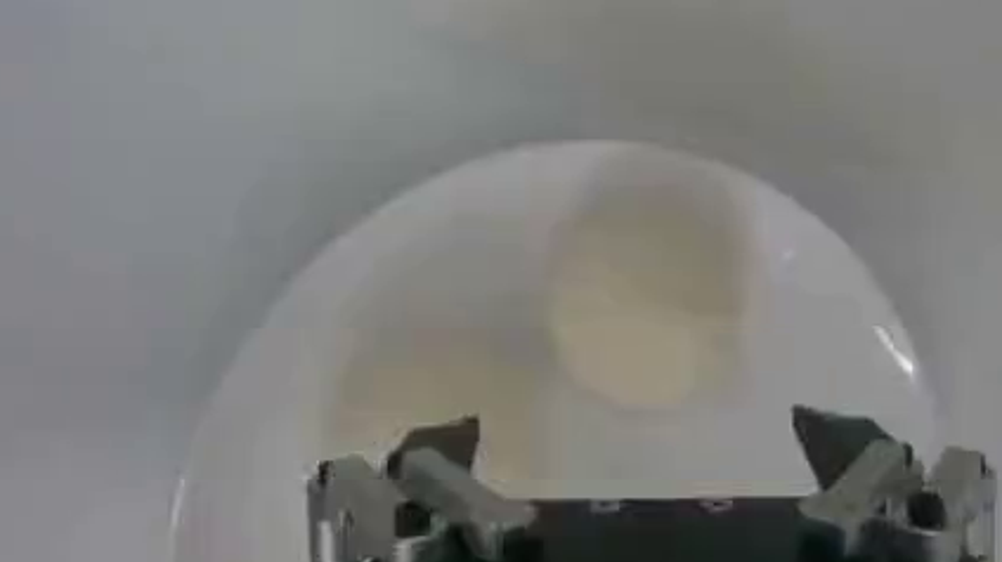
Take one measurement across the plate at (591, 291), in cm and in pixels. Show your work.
Actual size ≈ 26.7 cm
Opposite edges: (178, 494), (854, 253)
Size in the image = √((854 - 178)² + (494 - 253)²) = 718 px
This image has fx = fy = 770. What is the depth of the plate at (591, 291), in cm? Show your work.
Depth = focal length · actual size / size in the image = 770 · 26.7 / 718 = 28.6 cm
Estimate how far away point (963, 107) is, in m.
0.38
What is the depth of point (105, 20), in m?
0.27
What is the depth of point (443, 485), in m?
0.14
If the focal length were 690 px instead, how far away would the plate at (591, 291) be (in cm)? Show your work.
Depth = focal length · actual size / size in the image = 690 · 26.7 / 718 = 25.7 cm
